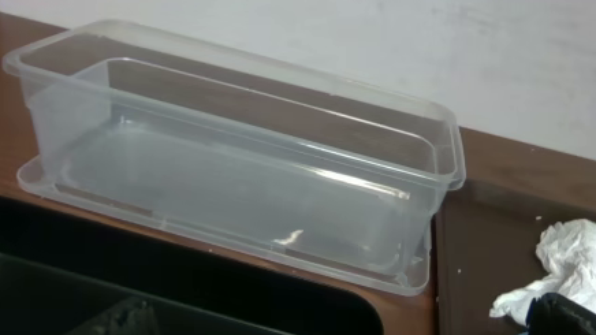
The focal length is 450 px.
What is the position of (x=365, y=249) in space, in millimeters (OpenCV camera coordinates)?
(52, 63, 337)

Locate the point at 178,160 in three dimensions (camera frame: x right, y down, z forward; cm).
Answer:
(-8.5, -0.5, 32.8)

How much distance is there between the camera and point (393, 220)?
30.9 cm

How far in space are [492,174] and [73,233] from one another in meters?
0.429

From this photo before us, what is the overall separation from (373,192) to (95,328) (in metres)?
0.236

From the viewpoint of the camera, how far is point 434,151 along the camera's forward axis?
14.73 inches

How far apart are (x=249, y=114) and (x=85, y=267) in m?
0.191

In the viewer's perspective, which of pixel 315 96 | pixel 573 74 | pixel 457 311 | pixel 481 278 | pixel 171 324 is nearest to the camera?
pixel 171 324

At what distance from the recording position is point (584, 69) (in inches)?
20.94

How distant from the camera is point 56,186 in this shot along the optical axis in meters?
0.369

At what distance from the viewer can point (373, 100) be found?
1.264ft

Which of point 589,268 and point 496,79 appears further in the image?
point 496,79

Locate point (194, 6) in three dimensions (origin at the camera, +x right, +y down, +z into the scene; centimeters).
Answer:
(-13.6, -21.5, 60.2)

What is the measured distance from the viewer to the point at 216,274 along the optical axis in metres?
0.286

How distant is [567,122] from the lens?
0.570 metres

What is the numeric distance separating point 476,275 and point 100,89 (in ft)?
1.020

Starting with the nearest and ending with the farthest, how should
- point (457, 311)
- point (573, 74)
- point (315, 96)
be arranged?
point (457, 311)
point (315, 96)
point (573, 74)

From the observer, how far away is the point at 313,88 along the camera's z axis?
39.0 centimetres

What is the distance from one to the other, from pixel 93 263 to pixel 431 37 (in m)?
0.457

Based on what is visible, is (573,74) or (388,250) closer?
(388,250)

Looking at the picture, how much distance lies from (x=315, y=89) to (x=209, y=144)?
4.80 inches

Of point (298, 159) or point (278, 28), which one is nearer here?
point (298, 159)

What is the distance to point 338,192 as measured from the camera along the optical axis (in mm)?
306
